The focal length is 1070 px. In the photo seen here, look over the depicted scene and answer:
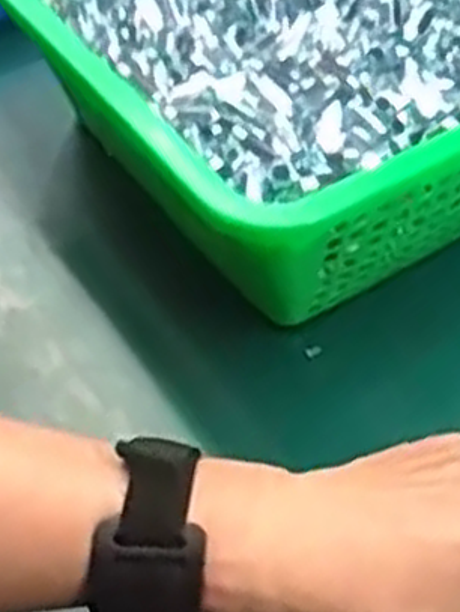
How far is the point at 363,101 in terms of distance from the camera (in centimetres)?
50.0

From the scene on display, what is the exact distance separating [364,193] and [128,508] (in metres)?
0.16

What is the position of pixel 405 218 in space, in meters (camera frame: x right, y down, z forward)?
(0.081, -0.040, 0.488)

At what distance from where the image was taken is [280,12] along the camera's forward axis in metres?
0.56

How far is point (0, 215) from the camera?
1.979 feet

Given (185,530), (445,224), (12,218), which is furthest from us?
(12,218)

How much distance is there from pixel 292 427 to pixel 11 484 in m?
0.18

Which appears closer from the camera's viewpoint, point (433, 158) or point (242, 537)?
point (242, 537)

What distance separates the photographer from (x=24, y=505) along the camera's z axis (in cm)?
34.9

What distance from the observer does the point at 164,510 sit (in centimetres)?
35.5

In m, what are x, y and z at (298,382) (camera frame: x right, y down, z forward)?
(0.033, 0.036, 0.512)

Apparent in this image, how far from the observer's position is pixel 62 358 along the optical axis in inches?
20.93

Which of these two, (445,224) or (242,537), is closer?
(242,537)

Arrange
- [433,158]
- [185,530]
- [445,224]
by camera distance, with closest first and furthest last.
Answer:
1. [185,530]
2. [433,158]
3. [445,224]

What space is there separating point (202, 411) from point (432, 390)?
0.11m

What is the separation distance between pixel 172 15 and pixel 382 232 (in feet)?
0.62

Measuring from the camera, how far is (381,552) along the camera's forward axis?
1.173 ft

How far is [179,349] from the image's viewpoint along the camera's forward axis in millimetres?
533

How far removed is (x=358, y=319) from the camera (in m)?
0.53

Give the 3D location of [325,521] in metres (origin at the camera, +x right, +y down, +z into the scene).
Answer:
(0.032, 0.071, 0.365)

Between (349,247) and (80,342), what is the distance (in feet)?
0.48

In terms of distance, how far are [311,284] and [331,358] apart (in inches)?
1.61

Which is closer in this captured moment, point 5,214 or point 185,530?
point 185,530
